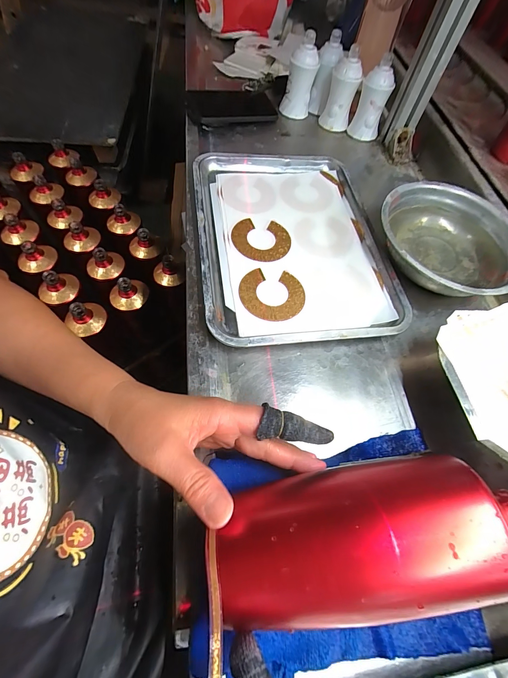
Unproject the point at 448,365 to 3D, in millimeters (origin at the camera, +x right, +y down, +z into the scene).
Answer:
(197, 26, 302)

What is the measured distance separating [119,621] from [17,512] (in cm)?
14.0

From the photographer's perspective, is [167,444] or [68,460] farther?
[68,460]

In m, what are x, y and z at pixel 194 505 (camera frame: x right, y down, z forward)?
(-0.036, 0.100, 0.179)

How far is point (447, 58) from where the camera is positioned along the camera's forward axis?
46.9 cm

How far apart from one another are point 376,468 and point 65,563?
21.2 centimetres

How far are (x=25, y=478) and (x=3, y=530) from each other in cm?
3.0

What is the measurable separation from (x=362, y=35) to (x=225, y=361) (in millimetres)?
694

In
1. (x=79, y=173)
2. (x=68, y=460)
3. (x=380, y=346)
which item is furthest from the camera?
(x=79, y=173)

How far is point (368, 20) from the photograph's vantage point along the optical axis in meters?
0.550

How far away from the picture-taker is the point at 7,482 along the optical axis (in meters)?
0.193

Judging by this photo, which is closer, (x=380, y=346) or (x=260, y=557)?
(x=260, y=557)

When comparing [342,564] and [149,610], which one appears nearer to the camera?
[342,564]

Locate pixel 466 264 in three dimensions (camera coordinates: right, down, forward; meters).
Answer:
(0.314, -0.110, 0.440)

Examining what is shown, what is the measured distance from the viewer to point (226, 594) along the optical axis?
0.174 metres

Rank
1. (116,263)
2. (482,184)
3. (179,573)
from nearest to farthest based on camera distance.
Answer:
(179,573) < (482,184) < (116,263)

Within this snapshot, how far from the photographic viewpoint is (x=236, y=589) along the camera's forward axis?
175 millimetres

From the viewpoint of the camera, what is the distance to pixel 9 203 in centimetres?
70.0

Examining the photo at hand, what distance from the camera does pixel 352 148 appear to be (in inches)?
23.27

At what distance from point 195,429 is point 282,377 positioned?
0.149m

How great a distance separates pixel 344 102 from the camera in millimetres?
565

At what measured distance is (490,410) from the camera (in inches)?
12.02

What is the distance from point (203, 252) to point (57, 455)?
267 millimetres
